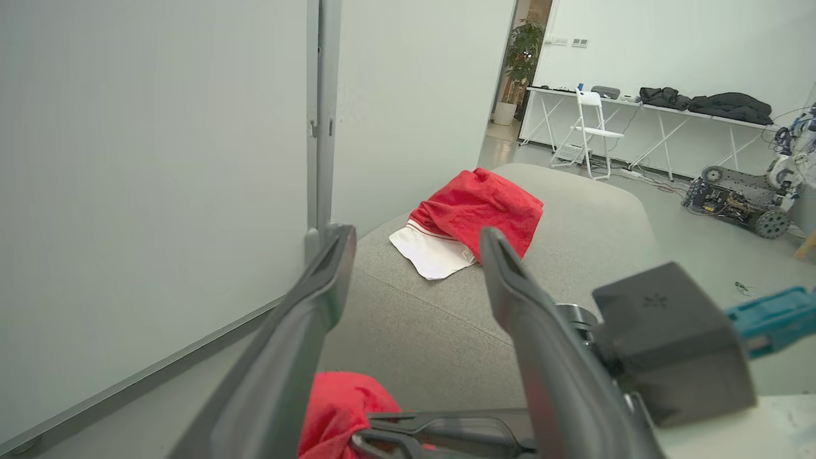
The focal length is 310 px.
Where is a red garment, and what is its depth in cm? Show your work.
Location: (480, 201)
Edges: (441, 188), (529, 243)
Apparent size = sqrt((529 - 441)**2 + (243 - 188)**2) = 104 px
Real size ~ 17.7 cm
Distance from the camera = focal length * real size / apparent size = 310 * 17.7 / 104 = 52.8 cm
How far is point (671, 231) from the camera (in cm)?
195.0
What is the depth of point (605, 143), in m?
3.410
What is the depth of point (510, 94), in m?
4.578
